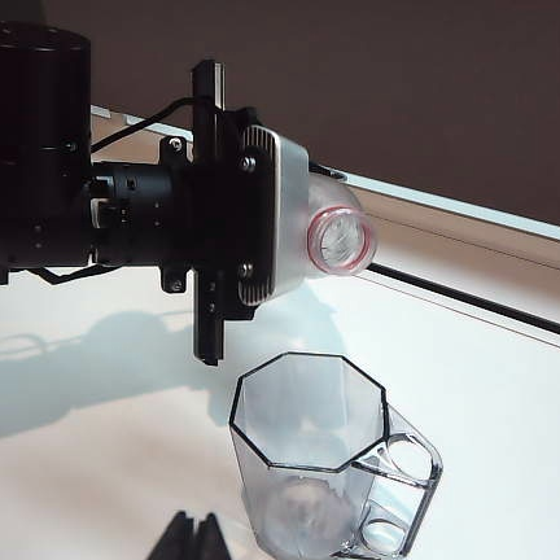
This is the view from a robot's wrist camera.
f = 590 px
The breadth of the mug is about 9.4 cm.
